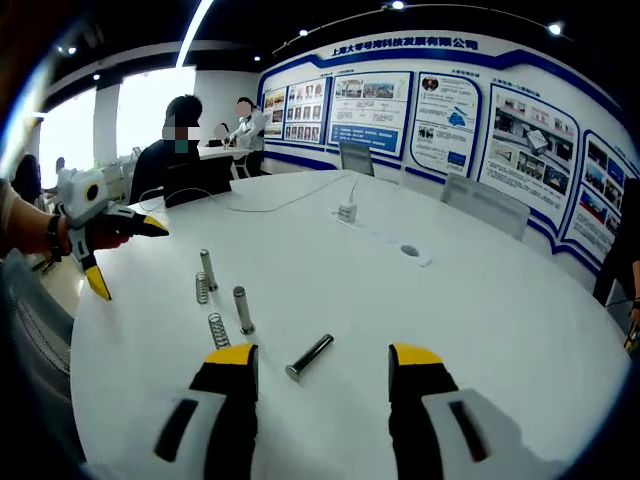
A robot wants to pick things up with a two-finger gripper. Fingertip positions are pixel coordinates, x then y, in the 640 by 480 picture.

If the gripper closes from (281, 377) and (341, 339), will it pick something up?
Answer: Yes

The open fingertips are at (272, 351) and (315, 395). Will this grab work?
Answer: Yes

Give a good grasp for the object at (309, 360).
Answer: [[299, 346], [325, 364]]

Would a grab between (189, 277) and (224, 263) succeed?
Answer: Yes

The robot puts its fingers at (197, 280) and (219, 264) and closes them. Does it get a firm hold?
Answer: Yes

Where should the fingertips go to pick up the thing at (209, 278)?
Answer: [[195, 276], [212, 263]]

